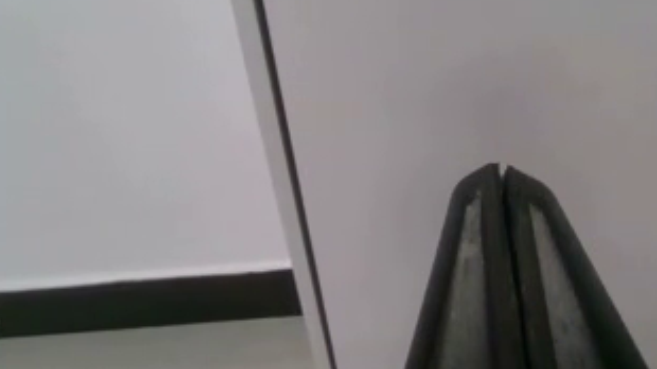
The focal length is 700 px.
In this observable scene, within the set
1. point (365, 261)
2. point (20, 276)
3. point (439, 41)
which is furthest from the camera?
point (20, 276)

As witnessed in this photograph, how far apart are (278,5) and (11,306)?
24.25 inches

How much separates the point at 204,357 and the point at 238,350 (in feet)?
0.12

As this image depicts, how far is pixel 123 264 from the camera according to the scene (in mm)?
744

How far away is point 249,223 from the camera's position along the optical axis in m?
0.71

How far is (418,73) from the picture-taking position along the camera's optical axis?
293 mm

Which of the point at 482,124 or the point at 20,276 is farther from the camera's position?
the point at 20,276

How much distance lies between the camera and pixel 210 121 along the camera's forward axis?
63.6 centimetres

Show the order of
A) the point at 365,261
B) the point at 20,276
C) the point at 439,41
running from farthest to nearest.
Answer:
1. the point at 20,276
2. the point at 365,261
3. the point at 439,41

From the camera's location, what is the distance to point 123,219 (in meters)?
0.71

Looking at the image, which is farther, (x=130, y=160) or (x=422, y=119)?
(x=130, y=160)

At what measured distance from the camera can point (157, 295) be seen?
759 millimetres

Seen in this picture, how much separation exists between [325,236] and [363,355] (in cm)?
9.7

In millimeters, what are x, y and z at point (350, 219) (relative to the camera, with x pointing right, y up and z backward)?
(12, -17, -343)

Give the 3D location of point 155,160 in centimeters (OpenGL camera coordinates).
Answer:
(-15.1, 2.1, -66.4)

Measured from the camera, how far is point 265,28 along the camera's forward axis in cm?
28.2

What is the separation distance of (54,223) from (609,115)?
1.851 feet

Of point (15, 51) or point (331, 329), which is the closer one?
point (331, 329)

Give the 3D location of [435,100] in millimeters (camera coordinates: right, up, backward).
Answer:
(47, 36, -301)

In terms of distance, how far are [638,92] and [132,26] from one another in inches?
16.30

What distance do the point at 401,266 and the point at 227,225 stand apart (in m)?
0.37

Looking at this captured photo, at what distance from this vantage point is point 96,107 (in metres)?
0.63

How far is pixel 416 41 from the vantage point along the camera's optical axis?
0.28 meters
